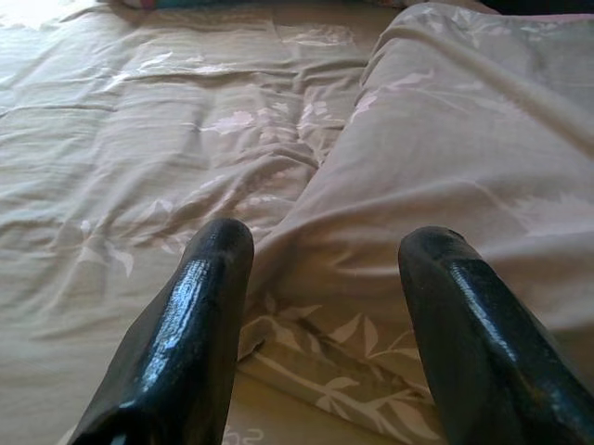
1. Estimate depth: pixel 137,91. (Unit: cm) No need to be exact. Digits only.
58
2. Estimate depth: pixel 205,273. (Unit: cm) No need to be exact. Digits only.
7
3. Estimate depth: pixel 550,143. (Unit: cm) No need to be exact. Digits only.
33
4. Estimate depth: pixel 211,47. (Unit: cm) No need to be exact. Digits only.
69
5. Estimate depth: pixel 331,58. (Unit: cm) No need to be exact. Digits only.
67
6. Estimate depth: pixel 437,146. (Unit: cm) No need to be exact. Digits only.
34
